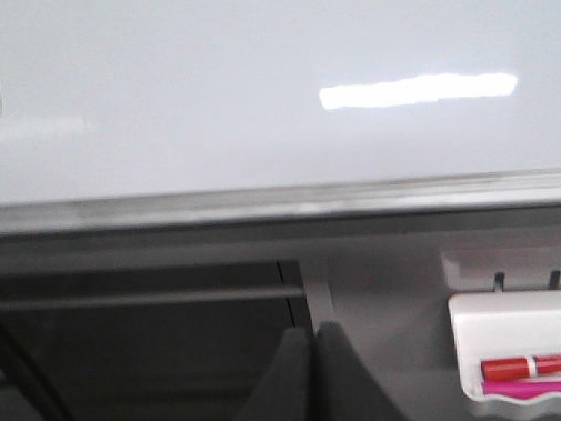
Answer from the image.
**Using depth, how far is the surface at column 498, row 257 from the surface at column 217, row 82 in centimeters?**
22.1 centimetres or so.

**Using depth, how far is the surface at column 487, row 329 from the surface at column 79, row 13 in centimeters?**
34.1 centimetres or so.

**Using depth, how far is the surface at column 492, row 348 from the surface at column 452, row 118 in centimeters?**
17.9 centimetres or so.

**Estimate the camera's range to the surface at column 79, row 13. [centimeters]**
Approximately 33.7 centimetres.

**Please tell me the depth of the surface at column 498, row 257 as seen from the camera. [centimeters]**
Approximately 37.0 centimetres.

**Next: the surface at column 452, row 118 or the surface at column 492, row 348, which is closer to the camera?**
Closer: the surface at column 452, row 118

